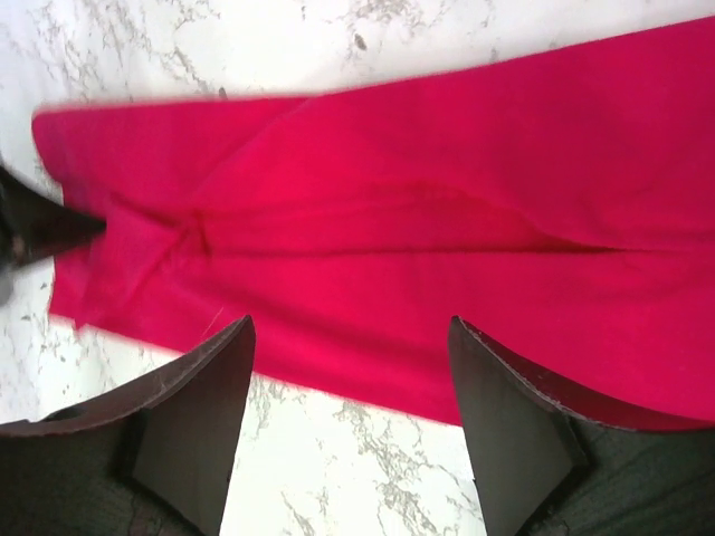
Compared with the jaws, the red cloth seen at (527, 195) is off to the right.
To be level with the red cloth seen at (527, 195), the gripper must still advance 108 mm.
